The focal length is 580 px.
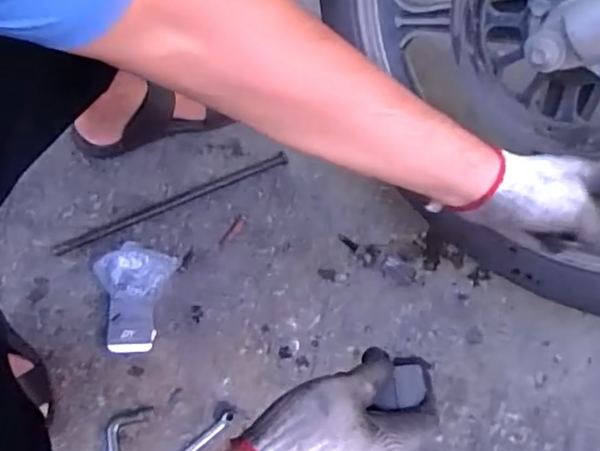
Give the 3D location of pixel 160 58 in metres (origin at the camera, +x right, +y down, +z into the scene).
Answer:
(-0.078, -0.094, 0.324)

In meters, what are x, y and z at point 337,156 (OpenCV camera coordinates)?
(0.026, -0.047, 0.395)

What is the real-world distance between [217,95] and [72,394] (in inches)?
21.35

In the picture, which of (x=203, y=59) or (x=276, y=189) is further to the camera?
(x=276, y=189)

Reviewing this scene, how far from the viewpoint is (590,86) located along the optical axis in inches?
19.30

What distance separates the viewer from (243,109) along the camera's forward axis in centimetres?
36.7

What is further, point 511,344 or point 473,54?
point 511,344

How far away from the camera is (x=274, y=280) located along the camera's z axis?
778 millimetres

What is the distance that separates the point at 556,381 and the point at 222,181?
1.709 feet

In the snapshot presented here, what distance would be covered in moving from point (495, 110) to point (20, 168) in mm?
455

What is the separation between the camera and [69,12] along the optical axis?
0.883 ft

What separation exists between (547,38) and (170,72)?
0.273 metres

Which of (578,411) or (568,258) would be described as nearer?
(568,258)

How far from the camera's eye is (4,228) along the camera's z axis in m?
0.815

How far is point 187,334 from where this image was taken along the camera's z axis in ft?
2.496

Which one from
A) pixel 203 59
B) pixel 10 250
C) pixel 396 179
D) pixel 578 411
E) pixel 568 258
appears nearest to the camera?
pixel 203 59

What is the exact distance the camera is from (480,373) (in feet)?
2.447

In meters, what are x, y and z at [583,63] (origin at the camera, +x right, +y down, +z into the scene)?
(0.205, -0.117, 0.417)

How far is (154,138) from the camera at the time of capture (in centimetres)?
83.5

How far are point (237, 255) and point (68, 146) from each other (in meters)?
0.301

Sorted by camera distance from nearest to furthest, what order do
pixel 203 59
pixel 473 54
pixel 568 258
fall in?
pixel 203 59, pixel 473 54, pixel 568 258

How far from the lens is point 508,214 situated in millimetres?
426

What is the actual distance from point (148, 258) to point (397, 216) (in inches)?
13.45
